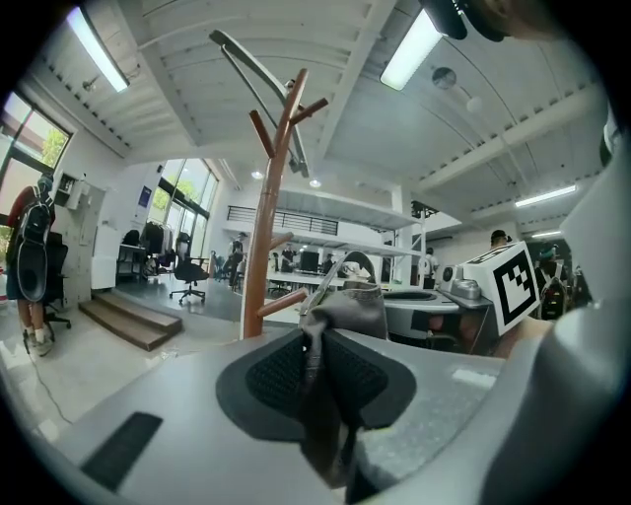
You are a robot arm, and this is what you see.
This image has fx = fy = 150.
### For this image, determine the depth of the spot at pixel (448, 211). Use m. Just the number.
2.66

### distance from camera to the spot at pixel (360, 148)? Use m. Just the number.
1.84

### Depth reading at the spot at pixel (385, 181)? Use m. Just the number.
2.20

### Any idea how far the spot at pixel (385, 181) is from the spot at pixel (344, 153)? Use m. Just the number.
0.82

